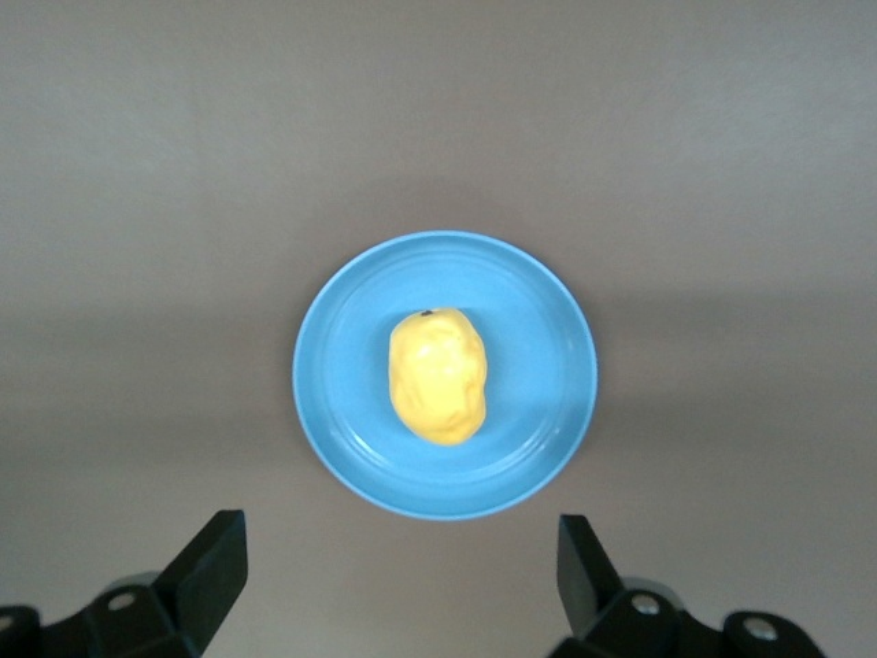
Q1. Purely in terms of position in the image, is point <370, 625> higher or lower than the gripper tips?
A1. Point <370, 625> is lower in the image.

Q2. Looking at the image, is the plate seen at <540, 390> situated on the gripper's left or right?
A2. Right, judging by the image.

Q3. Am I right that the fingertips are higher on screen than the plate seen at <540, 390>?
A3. No.

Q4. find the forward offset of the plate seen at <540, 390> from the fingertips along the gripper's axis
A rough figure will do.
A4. Estimated 8 inches.

